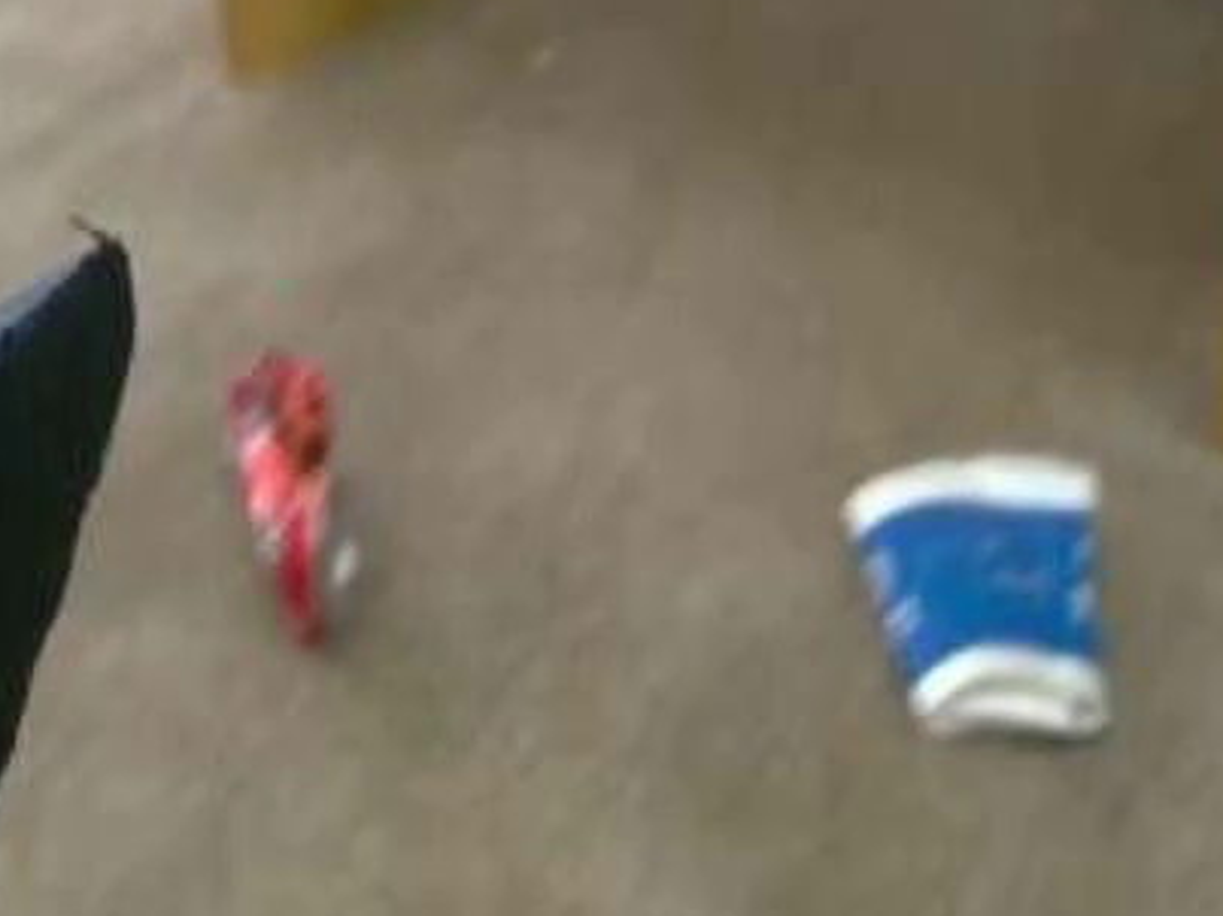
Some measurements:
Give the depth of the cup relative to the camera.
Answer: 61.5 cm
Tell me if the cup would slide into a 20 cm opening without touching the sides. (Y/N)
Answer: Y
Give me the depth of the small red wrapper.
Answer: 65.8 cm
